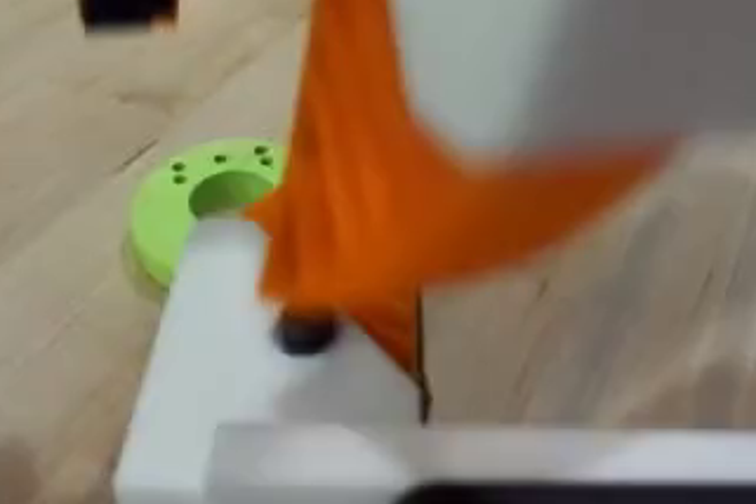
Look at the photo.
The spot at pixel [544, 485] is two hundred millimetres above the table.
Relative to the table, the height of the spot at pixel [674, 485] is two hundred two millimetres.
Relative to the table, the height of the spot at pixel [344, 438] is one hundred ninety-five millimetres.
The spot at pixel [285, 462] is one hundred ninety-four millimetres above the table.
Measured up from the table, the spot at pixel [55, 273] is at zero millimetres.
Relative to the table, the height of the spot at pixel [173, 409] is one hundred eighty-three millimetres.
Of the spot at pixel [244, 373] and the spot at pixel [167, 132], the spot at pixel [244, 373] is higher.
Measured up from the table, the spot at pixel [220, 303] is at one hundred eighty-one millimetres.
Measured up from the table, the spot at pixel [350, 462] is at one hundred ninety-five millimetres.
